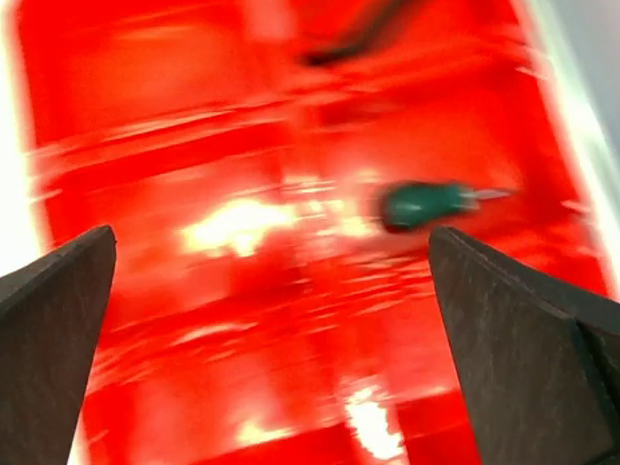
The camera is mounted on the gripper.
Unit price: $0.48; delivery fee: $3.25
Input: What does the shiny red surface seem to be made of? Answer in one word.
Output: Plastic
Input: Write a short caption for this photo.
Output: A gripper hovers over a shiny red surface with a small dark green object on it.
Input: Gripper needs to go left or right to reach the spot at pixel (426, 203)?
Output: Right.
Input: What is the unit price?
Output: The unit price is $0.48.
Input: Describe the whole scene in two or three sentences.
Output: Two dark gripper fingers reach in from the lower left and lower right over a glossy red surface with raised ridges and bright reflections. A small dark green object with a thin, pale tip lies on it, and another dark object is near the top. The view is blurry, and there are pale areas along the left and right edges.
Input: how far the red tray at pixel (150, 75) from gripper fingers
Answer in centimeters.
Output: 25.5cm.
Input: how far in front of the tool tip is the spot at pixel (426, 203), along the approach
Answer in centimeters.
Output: 11.3cm.
